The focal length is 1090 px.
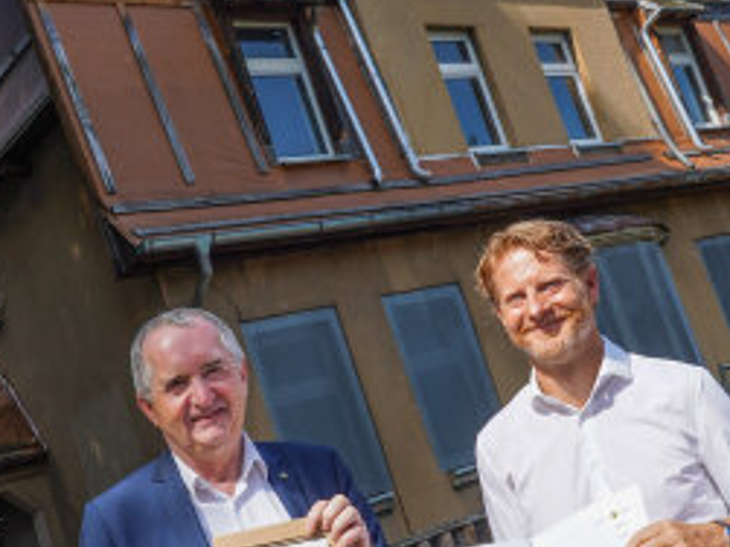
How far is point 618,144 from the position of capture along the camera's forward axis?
51.0 feet

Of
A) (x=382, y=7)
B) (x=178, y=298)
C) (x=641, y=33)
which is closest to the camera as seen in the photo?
(x=178, y=298)

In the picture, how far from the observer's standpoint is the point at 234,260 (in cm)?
1094

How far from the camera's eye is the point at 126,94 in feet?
36.0

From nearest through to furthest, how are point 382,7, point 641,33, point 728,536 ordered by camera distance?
point 728,536 < point 382,7 < point 641,33

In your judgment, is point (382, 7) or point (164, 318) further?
point (382, 7)

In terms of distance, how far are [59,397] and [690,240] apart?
8.94 metres

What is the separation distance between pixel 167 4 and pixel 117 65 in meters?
1.15

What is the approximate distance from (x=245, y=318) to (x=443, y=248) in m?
2.96

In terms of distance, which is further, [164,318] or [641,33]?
[641,33]

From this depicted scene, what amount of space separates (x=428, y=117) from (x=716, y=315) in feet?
16.5

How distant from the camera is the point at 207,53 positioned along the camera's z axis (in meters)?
11.9

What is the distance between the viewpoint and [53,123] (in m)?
11.3

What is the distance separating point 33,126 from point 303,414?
4.13 meters

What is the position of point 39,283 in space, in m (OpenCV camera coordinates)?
(-3.61, 0.11, 11.98)

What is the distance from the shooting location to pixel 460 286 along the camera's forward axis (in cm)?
1272

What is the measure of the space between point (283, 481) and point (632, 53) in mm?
15487

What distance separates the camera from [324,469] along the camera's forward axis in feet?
8.99

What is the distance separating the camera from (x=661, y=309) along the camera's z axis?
47.2ft

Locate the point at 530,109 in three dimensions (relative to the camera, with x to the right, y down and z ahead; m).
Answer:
(2.20, -2.20, 14.76)

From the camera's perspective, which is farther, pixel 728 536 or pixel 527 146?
pixel 527 146

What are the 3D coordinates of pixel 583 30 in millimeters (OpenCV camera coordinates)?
(3186, -3560, 16253)

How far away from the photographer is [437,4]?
14.5m
